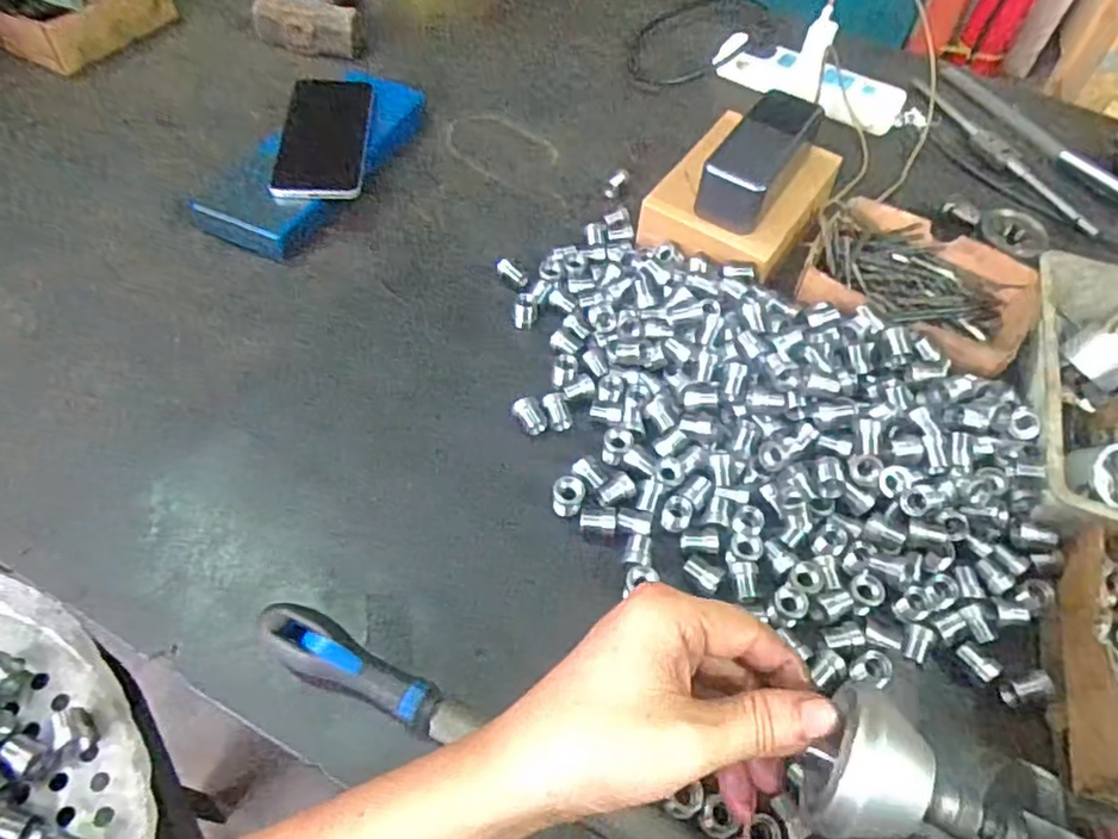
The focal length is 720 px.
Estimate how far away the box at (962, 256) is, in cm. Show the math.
Edge pixels: (807, 266), (1016, 357)
Physical size across the line of sight ≈ 18.9 cm
Size in pixels = sqrt((1016 - 807)^2 + (357 - 266)^2) = 228 px
Depth = focal length * physical size / size in pixels = 720 * 18.9 / 228 = 59.7 cm
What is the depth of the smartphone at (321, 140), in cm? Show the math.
Edge pixels: (323, 79), (323, 201)
Physical size across the line of sight ≈ 11.1 cm
Size in pixels = 201 - 79 = 122 px
Depth = focal length * physical size / size in pixels = 720 * 11.1 / 122 = 65.5 cm
